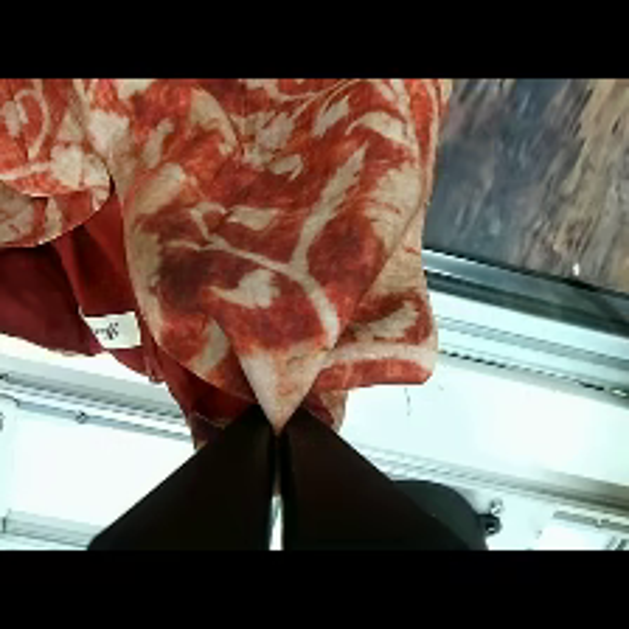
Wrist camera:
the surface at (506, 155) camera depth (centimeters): 36.5
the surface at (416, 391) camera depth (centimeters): 43.7
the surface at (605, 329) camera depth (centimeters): 41.9
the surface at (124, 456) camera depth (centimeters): 46.0
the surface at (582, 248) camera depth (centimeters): 39.4
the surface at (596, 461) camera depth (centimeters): 46.6
